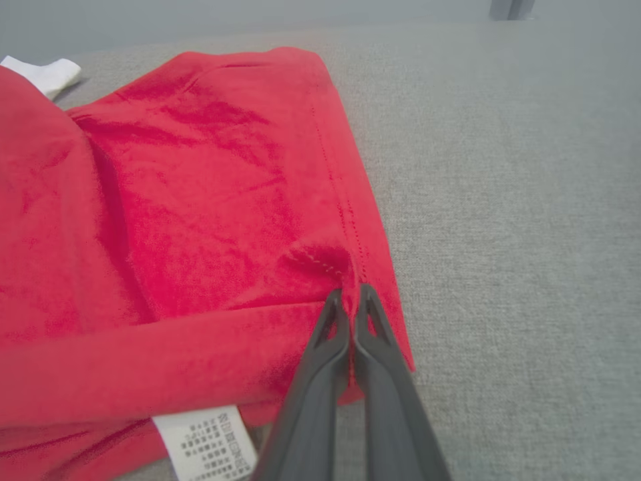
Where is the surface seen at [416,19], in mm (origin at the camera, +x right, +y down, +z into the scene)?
(146, -332, 507)

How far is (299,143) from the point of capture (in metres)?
0.172

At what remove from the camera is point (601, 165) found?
6.05 inches

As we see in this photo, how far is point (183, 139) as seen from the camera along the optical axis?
0.192 metres

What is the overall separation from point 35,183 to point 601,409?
0.269 meters

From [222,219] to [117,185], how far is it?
2.57 inches

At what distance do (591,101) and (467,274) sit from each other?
14.0 cm

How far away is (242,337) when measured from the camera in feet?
0.353

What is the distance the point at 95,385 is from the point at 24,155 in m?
0.144

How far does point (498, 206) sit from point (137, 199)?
0.177m

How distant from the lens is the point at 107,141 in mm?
201

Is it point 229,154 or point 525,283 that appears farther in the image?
point 229,154

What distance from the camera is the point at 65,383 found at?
105 mm

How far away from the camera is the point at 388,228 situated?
0.493 ft

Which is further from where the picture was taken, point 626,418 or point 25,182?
point 25,182

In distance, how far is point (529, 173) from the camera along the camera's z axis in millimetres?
157

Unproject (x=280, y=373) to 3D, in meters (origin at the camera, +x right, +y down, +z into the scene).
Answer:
(-0.013, 0.042, 0.102)

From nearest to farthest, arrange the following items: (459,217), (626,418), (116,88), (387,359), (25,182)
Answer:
1. (387,359)
2. (626,418)
3. (459,217)
4. (25,182)
5. (116,88)

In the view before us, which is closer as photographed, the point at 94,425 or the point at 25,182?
the point at 94,425

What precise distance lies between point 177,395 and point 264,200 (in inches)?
3.63

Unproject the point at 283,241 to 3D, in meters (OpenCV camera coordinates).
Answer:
(-0.016, 0.001, 0.147)

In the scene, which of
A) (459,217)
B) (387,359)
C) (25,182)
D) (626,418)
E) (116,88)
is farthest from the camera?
(116,88)

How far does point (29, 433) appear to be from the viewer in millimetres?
109
